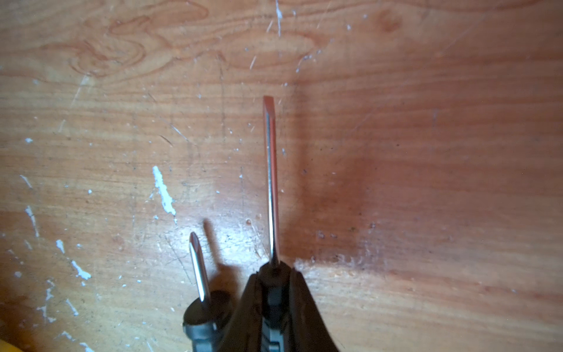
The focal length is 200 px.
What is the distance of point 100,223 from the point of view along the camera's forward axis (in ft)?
0.405

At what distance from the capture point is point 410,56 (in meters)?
0.083

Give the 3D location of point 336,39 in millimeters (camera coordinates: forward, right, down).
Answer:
(85, 26, -54)

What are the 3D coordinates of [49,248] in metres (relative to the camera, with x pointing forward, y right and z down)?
(0.134, -0.155, 0.049)

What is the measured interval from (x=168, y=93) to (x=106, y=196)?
72mm

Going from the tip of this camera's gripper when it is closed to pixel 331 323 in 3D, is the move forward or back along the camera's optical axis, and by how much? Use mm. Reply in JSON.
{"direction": "forward", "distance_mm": 18}

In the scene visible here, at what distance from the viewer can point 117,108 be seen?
4.20 inches

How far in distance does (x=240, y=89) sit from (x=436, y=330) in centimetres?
15.5

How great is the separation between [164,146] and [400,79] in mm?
119

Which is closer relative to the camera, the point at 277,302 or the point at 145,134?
the point at 277,302

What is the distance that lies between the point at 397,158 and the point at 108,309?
203 mm

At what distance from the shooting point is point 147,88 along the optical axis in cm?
10.2

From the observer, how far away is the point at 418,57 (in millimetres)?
82

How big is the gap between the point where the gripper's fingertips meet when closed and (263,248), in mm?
20

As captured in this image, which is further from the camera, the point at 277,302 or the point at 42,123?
the point at 42,123

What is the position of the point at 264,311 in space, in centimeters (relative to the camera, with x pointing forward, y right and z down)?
(8.3, -0.5, 5.5)

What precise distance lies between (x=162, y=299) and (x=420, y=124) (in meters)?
0.173

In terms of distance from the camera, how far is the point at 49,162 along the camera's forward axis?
12.0 centimetres

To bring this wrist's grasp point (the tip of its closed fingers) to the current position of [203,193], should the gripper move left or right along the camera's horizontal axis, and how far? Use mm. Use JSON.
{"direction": "left", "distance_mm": 41}

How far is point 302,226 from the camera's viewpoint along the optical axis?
104mm

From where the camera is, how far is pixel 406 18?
8.0 centimetres

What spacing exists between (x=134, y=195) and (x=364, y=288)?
13.8cm

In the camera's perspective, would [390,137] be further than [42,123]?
No

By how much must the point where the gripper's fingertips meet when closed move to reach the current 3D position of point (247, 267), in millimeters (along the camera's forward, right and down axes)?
(19, -17, 1)

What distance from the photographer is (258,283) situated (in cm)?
8.5
